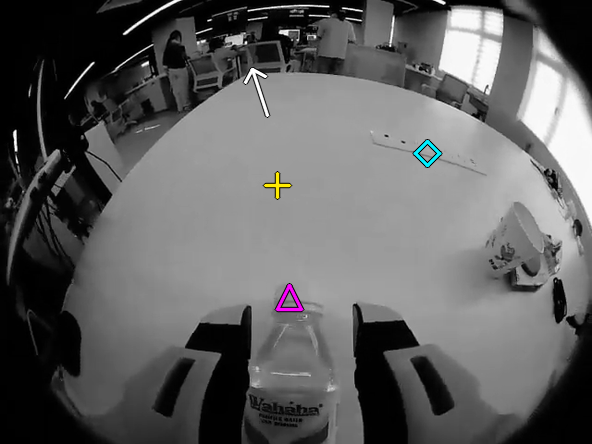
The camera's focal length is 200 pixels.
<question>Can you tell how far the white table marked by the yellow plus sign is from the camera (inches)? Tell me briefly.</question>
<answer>Depth: 9.0 inches.</answer>
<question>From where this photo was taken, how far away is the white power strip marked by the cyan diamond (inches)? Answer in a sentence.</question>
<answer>The depth is 11.6 inches.</answer>
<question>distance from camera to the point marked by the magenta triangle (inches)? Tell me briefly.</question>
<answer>5.9 inches.</answer>
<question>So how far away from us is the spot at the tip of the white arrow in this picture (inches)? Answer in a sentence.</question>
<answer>I'd estimate 74.7 inches.</answer>
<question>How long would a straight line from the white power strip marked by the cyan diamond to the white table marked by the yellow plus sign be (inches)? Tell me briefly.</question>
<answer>approx 11.1 inches</answer>
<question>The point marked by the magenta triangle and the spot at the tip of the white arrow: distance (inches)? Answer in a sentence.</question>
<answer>I'd say 106.8 inches.</answer>
